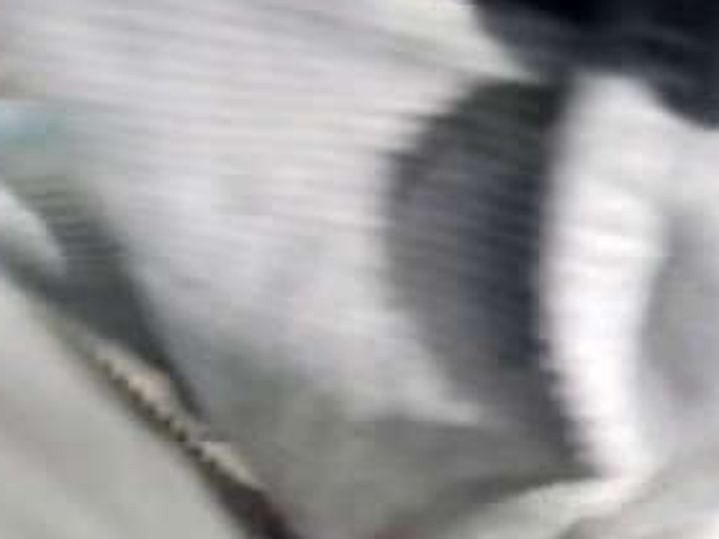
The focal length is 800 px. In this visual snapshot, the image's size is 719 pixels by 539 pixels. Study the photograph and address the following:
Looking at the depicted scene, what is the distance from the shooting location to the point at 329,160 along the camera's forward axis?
0.076 metres

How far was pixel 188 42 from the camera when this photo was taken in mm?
76

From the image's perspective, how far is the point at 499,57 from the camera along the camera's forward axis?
69 mm

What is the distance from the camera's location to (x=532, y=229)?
73 mm

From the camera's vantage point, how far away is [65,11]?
0.077m

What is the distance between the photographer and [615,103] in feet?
0.222

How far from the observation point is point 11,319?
0.293ft
